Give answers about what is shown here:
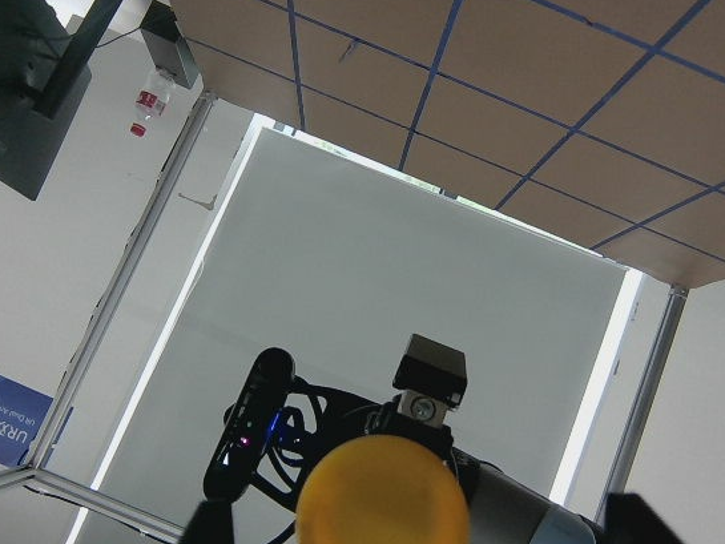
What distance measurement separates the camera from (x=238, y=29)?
1081mm

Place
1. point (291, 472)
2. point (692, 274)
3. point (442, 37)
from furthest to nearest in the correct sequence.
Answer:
point (692, 274), point (442, 37), point (291, 472)

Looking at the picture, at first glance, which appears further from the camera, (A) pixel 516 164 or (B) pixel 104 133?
(B) pixel 104 133

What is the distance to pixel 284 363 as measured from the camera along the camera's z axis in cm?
35.6

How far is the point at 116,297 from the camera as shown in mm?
1304

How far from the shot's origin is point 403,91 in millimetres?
1061

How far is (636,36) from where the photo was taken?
72.1 cm

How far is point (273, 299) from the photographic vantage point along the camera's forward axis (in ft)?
8.19

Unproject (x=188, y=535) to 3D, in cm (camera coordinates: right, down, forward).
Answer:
(-3.6, 5.5, 12.8)

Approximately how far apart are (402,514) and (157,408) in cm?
241.2

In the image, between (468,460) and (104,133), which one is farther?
(104,133)

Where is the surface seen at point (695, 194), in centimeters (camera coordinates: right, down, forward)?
(54.4, -12.6, 100.9)

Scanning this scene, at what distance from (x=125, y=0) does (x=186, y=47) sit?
0.470 ft

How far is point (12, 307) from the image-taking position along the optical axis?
96.12 inches

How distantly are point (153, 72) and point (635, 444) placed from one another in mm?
1371

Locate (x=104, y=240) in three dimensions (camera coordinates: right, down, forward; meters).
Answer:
(-1.034, -0.127, 2.497)

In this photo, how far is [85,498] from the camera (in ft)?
4.15

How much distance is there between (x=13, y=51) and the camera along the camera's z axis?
1096 millimetres

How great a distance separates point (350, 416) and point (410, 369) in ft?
0.23

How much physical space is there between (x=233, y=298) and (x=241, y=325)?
0.369 ft

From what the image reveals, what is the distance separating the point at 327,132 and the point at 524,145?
471mm

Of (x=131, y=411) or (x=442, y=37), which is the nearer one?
(x=442, y=37)

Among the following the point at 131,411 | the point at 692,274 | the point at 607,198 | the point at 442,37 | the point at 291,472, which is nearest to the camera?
the point at 291,472
